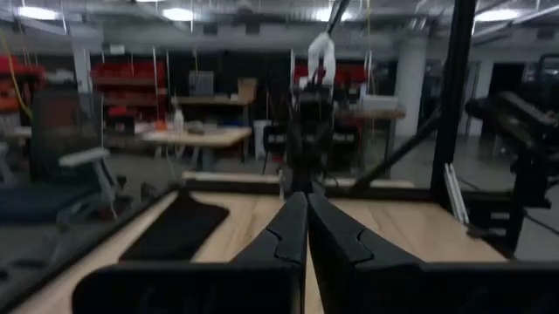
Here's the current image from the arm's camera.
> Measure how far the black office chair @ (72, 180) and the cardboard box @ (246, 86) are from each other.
3212 mm
